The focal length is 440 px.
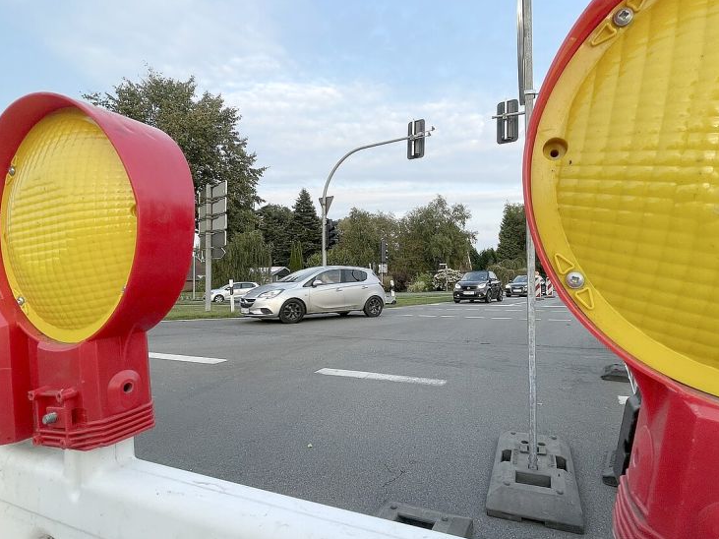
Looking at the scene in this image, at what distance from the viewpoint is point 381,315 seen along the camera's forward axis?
1273 centimetres

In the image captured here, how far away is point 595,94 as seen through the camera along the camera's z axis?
537 millimetres

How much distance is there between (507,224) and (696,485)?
62.8 m

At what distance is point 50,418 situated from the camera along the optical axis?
901 millimetres

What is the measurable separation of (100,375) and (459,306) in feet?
57.0

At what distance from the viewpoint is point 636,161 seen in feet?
1.67

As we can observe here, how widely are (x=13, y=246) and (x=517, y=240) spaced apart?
2375 inches

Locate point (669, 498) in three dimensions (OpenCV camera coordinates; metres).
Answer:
(0.36, 0.26, 0.49)

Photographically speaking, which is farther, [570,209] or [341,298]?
[341,298]

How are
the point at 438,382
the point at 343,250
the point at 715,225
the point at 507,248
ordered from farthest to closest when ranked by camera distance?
the point at 507,248 > the point at 343,250 > the point at 438,382 > the point at 715,225

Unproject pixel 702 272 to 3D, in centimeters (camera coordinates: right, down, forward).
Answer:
(40, 0, 49)

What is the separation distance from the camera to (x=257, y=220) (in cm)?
2887

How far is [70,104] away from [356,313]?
12406 millimetres

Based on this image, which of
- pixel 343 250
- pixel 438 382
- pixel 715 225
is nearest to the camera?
pixel 715 225

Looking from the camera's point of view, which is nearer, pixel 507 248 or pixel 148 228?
pixel 148 228

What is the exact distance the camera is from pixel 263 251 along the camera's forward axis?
103 feet

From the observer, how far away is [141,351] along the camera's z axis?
978mm

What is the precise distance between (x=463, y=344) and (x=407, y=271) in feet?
126

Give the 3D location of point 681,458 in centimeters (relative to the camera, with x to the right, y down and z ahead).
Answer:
(36, 21, 48)

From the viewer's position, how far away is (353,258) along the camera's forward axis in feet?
140

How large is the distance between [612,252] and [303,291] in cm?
1060

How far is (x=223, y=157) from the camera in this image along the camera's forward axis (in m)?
27.4
